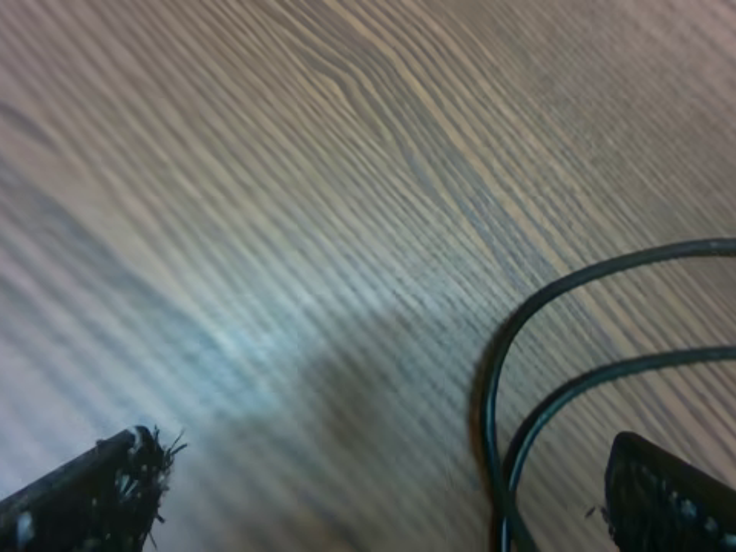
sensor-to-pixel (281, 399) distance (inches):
5.8
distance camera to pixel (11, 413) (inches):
5.6
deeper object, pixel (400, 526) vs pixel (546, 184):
pixel (546, 184)
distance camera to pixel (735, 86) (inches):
7.0
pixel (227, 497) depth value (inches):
5.6
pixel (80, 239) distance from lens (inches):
6.1
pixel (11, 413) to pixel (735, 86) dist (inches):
10.3
